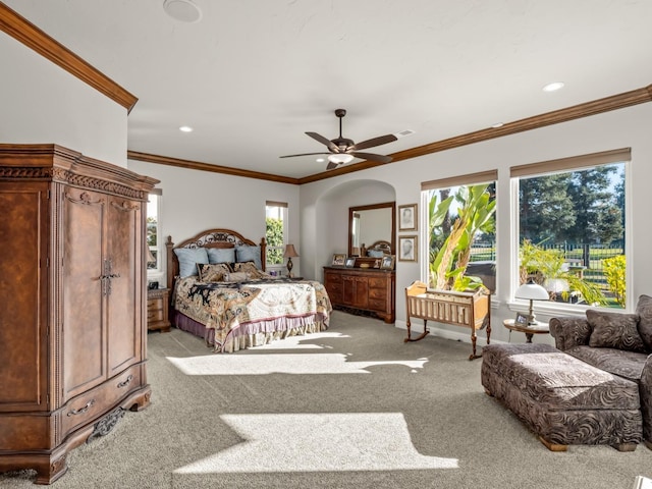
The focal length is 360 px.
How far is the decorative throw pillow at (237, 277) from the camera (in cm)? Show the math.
Endpoints: (223, 277), (248, 276)
Actual size ≈ 40.8 cm
Apparent size = √((248 − 223)² + (277 − 276)²) = 25 px
Distance from the camera = focal length × actual size / apparent size = 360 × 40.8 / 25 = 587.5 cm
